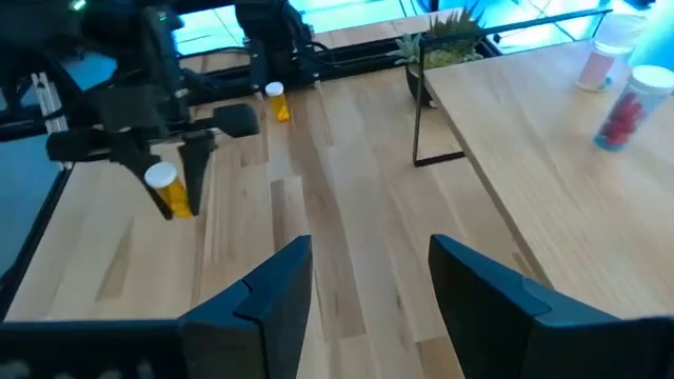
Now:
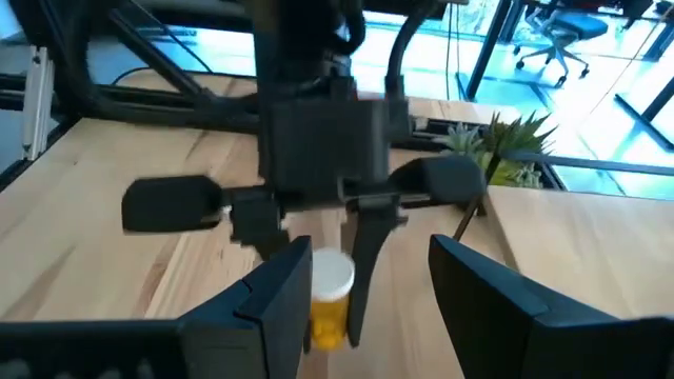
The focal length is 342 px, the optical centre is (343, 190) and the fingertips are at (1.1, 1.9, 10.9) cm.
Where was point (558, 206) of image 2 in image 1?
[480, 72]
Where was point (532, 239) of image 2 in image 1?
[463, 102]
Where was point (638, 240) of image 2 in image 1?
[542, 79]
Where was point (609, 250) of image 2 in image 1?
[519, 92]
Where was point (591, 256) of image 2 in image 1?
[506, 101]
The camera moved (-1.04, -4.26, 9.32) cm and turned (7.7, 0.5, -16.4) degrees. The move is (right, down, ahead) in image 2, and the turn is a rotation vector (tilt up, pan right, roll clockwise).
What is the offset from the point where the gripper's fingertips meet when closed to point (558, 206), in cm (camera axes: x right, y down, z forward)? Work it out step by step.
Match in image 1: (480, 72)
Lens distortion: small
With the camera's turn undone = (480, 72) rotated by (-7.7, -0.5, 16.4) degrees = (493, 162)
Parallax in x = 493 − 558 = -65 px
Pixels from centre = 493 − 343 = 150 px
Depth = (focal length × move right − pixels from centre × move ahead) / parallax = (342 × (-1.04) − 150 × 9.32) / (-65) = (-355.68 − 1398) / (-65) = -1753.68 / (-65) = 27.0 cm
Right of the camera ≈ 17.1 cm
Down from the camera ≈ 1.3 cm
From the fingertips = (right, down, depth) − fingertips = (17.1, 1.3, 27.0) − (1.1, 1.9, 10.9) = (16.0, -0.6, 16.1) cm
Is that point where the fingertips would close? no
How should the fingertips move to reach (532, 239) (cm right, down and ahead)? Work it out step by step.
Match in image 1: (463, 102)
Lens distortion: small
With the camera's turn undone = (463, 102) rotated by (-7.7, -0.5, 16.4) degrees = (471, 185)
Parallax in x = 471 − 532 = -61 px
Pixels from centre = 471 − 343 = 128 px
Depth = (focal length × move right − pixels from centre × move ahead) / parallax = (342 × (-1.04) − 128 × 9.32) / (-61) = (-355.68 − 1192.96) / (-61) = -1548.64 / (-61) = 25.4 cm
Right of the camera = (x − centre x) × depth / focal length = (532 − 343) × 25.4 / 342 = 14.0 cm
Down from the camera = (y − centre y) × depth / focal length = (239 − 190) × 25.4 / 342 = 3.6 cm
From the fingertips = (right, down, depth) − fingertips = (14.0, 3.6, 25.4) − (1.1, 1.9, 10.9) = (12.9, 1.7, 14.5) cm
Is that point where the fingertips would close? no
